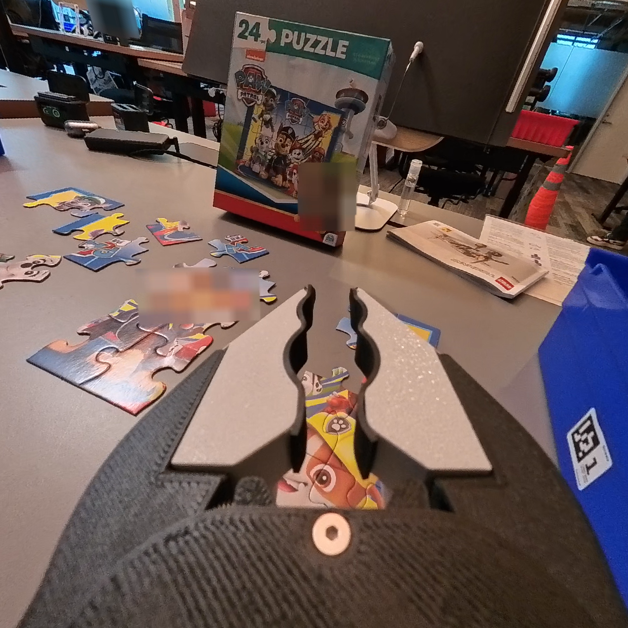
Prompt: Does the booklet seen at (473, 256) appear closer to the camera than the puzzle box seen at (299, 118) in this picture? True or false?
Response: false

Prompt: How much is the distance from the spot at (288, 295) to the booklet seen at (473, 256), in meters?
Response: 0.282 m

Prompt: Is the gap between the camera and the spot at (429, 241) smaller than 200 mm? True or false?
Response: false

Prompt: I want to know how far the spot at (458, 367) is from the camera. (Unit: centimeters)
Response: 8.6 cm

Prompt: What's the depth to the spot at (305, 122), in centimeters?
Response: 36.2 cm

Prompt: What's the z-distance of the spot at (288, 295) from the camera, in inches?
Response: 12.4 in

